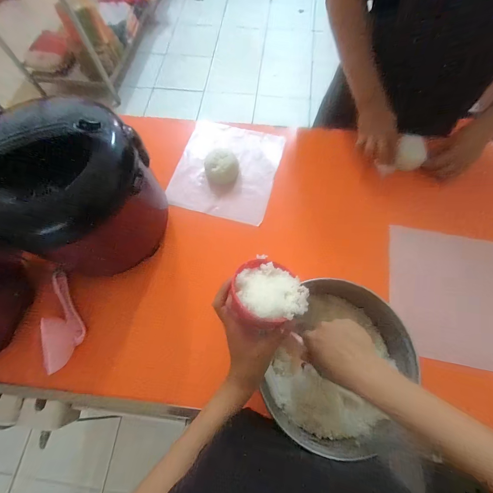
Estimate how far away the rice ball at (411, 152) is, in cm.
60.2
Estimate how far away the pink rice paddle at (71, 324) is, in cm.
49.8
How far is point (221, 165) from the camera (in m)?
0.59
